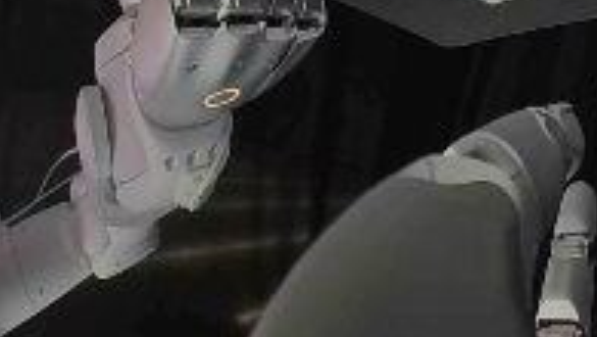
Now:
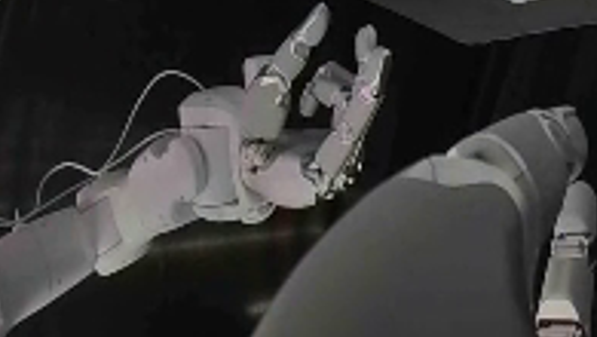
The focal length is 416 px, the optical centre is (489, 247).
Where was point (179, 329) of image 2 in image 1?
out of view
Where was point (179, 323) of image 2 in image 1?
[164, 332]
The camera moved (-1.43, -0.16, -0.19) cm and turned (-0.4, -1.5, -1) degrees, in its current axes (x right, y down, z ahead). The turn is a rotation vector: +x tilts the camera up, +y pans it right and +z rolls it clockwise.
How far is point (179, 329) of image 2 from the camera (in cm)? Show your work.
In image 1: out of view, so can't triangulate
Estimated depth ≈ 99.5 cm
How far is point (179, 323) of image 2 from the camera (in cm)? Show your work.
In image 1: (164, 332)
Lens distortion: too large to triangulate
Estimated depth ≈ 99.1 cm
